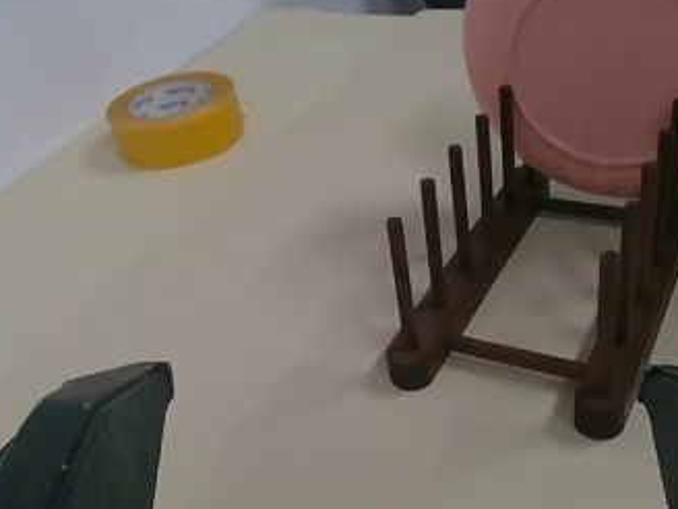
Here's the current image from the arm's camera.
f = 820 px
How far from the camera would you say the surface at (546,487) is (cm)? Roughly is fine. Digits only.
34
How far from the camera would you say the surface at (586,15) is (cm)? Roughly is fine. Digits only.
39
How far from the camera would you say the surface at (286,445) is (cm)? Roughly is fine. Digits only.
38
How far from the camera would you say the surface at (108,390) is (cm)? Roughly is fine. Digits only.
8
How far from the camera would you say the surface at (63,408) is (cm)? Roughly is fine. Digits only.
8
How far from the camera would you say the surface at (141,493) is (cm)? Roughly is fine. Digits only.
9
